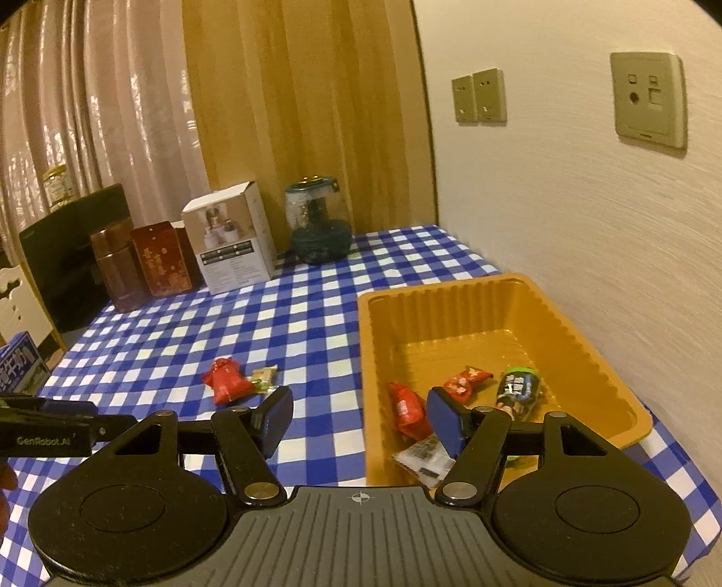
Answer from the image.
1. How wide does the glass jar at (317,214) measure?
My estimate is 119 mm.
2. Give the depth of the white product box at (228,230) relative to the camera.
Around 586 mm.
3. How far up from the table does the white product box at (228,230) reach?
I'd say 181 mm.
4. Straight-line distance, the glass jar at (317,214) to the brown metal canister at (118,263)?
It comes to 451 mm.
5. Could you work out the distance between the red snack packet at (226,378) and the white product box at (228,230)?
They're about 328 mm apart.
